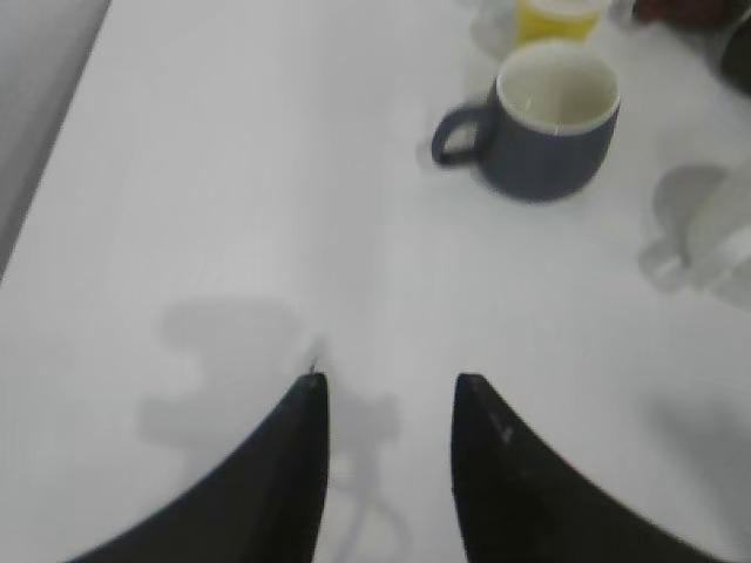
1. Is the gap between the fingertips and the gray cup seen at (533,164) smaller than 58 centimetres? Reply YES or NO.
YES
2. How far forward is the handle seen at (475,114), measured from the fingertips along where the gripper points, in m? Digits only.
0.284
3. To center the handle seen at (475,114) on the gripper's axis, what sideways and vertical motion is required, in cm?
right 6.0 / up 3.1
